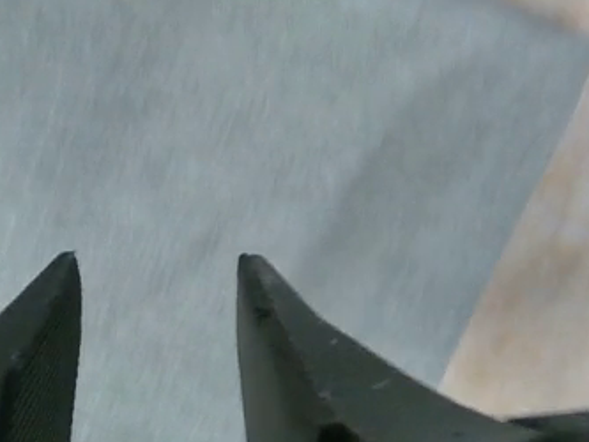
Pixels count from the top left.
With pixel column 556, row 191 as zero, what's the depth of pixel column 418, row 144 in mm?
-57 mm
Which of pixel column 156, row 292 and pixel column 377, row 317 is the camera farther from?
pixel column 377, row 317
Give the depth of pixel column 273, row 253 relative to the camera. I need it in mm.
286 mm
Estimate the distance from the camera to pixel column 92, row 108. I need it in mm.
226 mm
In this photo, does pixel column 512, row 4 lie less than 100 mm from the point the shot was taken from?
no
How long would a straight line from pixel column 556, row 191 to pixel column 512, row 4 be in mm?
96 mm
